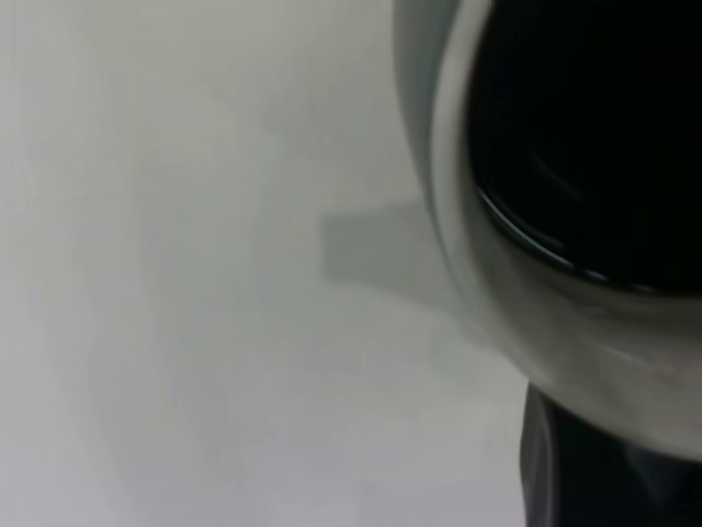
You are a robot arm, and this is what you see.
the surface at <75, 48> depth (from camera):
20.2 cm
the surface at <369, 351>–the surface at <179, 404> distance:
8.5 cm
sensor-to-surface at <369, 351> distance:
23.0 cm
